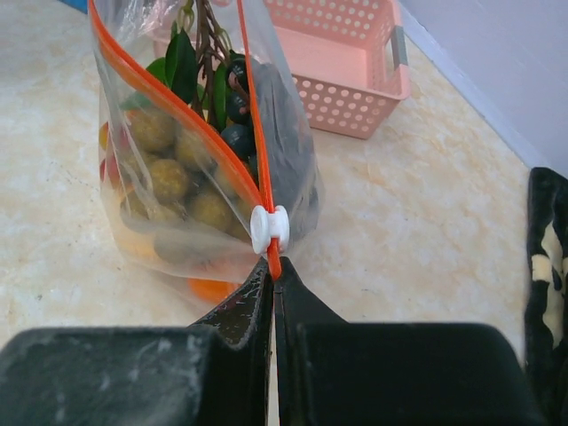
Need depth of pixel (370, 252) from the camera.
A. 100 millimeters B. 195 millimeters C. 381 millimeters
C
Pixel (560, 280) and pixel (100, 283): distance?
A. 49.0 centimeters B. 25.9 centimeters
A
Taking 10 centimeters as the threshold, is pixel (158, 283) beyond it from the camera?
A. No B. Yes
B
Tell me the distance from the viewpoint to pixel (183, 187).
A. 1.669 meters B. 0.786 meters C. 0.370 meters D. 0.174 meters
D
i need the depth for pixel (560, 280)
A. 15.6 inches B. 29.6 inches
A
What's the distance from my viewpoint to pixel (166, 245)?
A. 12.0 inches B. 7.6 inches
B
